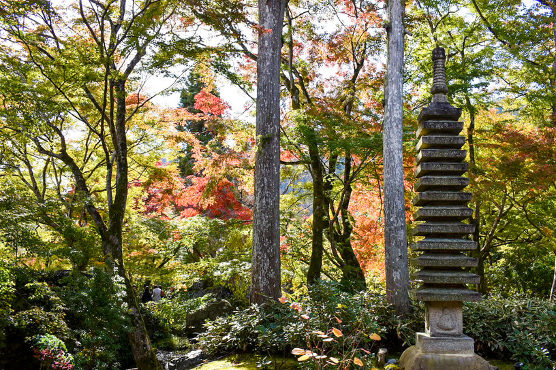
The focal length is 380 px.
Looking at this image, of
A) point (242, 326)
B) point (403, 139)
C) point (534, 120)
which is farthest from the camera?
point (534, 120)

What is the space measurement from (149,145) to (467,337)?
28.4 ft

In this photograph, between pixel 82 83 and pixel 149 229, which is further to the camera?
pixel 149 229

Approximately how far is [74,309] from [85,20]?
15.0 ft

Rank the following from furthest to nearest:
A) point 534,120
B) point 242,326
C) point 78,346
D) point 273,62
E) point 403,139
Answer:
point 534,120, point 403,139, point 273,62, point 242,326, point 78,346

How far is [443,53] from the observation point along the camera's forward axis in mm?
4209

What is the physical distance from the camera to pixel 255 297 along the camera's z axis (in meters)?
6.51

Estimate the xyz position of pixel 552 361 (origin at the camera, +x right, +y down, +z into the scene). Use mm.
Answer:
(3154, 2028, 4226)

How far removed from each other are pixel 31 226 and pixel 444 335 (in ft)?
15.4

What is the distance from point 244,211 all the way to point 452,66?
7.49 metres

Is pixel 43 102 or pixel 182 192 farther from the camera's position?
pixel 182 192

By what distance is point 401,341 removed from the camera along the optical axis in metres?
5.99

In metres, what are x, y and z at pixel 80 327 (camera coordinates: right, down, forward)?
(-2.17, 1.57, 4.16)

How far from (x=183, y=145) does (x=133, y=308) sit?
7.31 meters

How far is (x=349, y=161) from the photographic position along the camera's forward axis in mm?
10305

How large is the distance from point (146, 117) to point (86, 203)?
407cm

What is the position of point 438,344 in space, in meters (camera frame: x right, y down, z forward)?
(1.61, 1.60, 3.72)

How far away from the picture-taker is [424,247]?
389 cm

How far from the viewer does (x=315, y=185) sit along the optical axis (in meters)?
10.1

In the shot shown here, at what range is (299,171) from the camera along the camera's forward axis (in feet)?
39.4

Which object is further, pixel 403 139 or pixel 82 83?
pixel 403 139

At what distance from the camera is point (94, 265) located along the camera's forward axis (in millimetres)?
4997

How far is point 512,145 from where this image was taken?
337 inches
